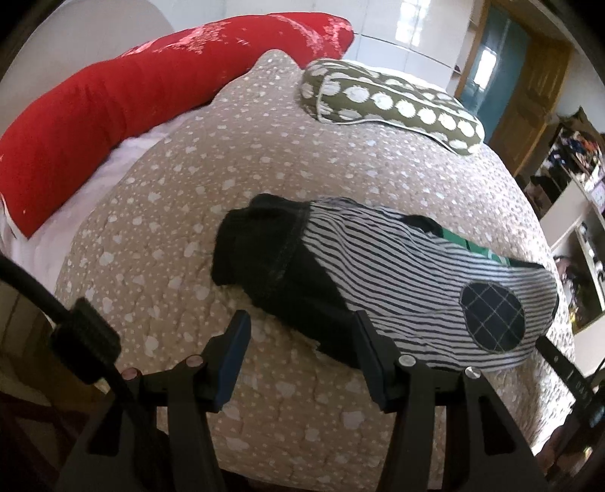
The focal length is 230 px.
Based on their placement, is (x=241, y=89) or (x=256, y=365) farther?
(x=241, y=89)

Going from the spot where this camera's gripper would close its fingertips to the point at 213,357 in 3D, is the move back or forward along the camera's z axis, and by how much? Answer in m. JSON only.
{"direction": "back", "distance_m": 0.053}

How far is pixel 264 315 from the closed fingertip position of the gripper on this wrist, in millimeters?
51

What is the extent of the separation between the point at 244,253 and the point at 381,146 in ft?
1.014

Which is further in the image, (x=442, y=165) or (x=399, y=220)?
(x=442, y=165)

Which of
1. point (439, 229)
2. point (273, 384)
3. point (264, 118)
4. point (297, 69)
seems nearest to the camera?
point (273, 384)

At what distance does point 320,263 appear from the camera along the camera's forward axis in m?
0.146

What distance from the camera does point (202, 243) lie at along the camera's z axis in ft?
0.663

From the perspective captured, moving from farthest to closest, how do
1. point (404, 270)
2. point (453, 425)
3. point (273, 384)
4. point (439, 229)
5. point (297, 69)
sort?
point (297, 69) → point (439, 229) → point (404, 270) → point (273, 384) → point (453, 425)

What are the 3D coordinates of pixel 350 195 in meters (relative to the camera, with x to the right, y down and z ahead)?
(0.057, -0.068, 0.258)

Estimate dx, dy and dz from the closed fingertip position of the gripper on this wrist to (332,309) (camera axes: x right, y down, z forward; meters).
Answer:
(0.019, -0.002, 0.007)

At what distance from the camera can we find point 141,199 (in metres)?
0.220

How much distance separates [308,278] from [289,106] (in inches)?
16.80

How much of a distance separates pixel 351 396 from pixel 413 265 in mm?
122

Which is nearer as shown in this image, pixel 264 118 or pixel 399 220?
pixel 399 220

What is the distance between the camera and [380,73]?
39.3cm

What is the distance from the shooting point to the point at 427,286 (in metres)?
0.184

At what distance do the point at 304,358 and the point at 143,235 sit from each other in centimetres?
19.2

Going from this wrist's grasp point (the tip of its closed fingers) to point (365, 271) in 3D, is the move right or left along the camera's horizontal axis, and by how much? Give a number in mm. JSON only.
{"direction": "right", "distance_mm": 48}

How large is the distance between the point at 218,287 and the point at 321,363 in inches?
3.94

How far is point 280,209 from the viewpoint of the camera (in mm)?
157

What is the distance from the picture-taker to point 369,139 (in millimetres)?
350

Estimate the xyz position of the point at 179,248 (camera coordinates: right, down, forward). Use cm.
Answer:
(-11.3, -0.6, 19.5)

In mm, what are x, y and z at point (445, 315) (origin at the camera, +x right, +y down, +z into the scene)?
(128, 54, 171)

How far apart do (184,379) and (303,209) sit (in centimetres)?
13.4

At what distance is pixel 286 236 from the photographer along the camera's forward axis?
0.147 m

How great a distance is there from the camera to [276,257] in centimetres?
14.0
